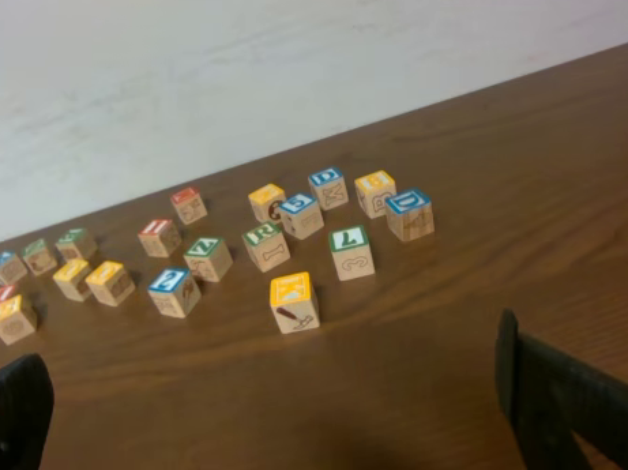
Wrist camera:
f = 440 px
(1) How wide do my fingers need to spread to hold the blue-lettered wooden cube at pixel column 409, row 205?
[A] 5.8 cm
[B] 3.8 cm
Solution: [B]
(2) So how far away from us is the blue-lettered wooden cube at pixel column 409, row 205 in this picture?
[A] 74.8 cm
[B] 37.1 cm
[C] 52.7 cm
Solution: [B]
